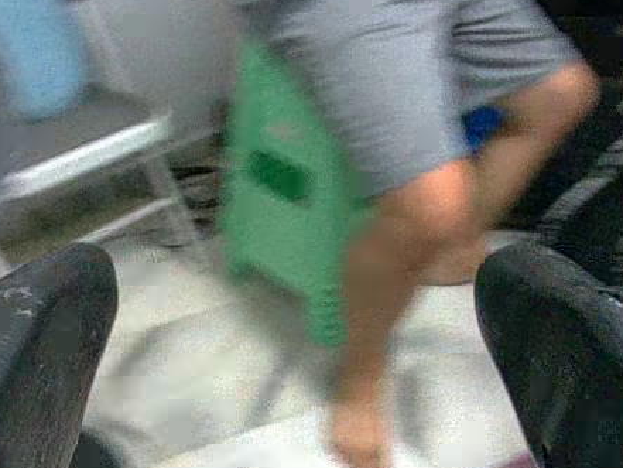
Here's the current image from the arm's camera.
Please compare the spot at (457, 184) and the spot at (507, 269) and say which is nearer to the camera.
(A) the spot at (457, 184)
(B) the spot at (507, 269)
B
Give me the range from the camera to the spot at (339, 109).
(A) 1264 millimetres
(B) 760 millimetres
B
What distance is the spot at (319, 455) from the camera at?
(A) 934 millimetres
(B) 115 millimetres
(C) 231 millimetres
(D) 464 millimetres
A
At what distance from the camera does the spot at (301, 402) appear?
(A) 511 millimetres
(B) 718 millimetres
(C) 1415 millimetres
(D) 1008 millimetres
D
So how far is the spot at (440, 460) from the spot at (457, 184)?
(A) 234 millimetres
(B) 116 millimetres
(C) 57 millimetres
(D) 475 millimetres
D
Tell me the distance between the camera and the spot at (257, 460).
(A) 916 millimetres
(B) 1717 millimetres
A
Find the depth of the spot at (440, 460).
(A) 1910 millimetres
(B) 2730 millimetres
(C) 936 millimetres
(D) 1337 millimetres
C
